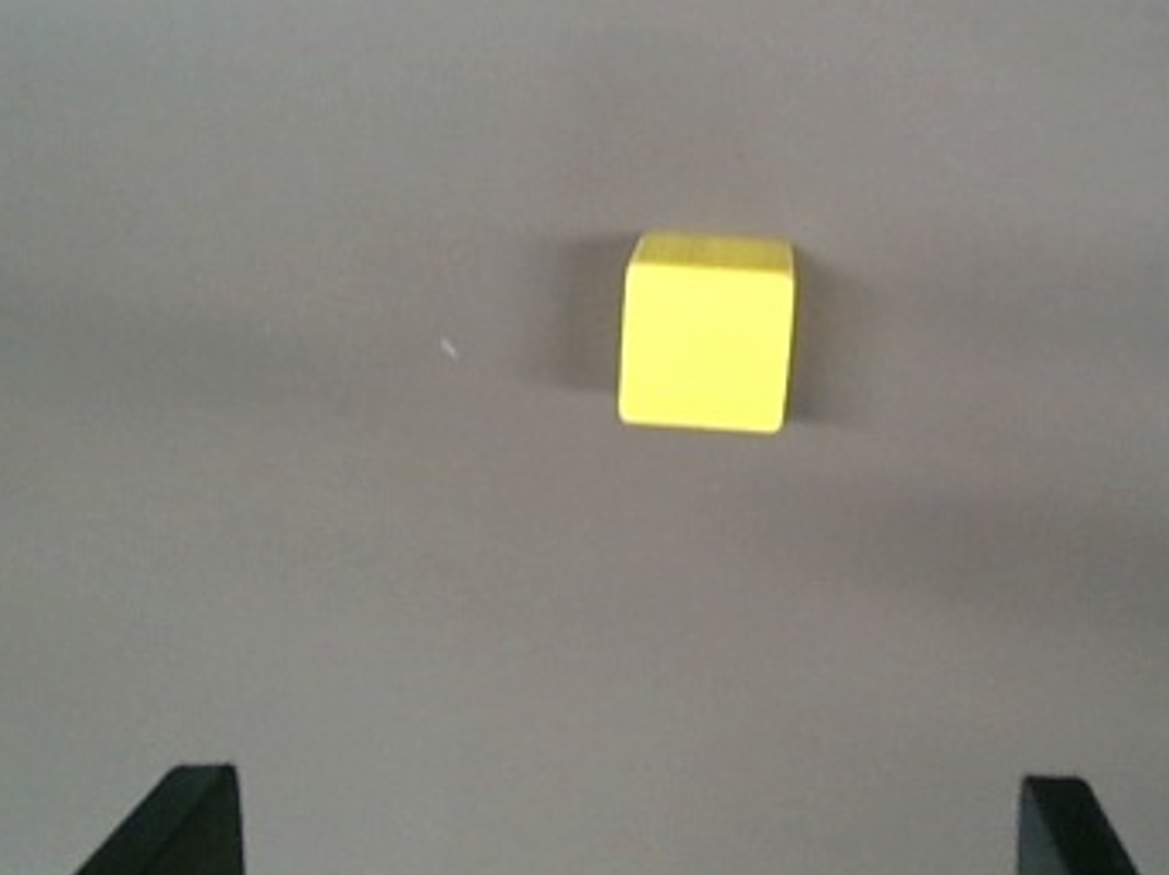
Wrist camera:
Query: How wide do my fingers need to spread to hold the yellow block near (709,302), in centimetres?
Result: Approximately 4.9 centimetres
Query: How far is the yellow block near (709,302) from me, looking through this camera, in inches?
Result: Approximately 15.3 inches
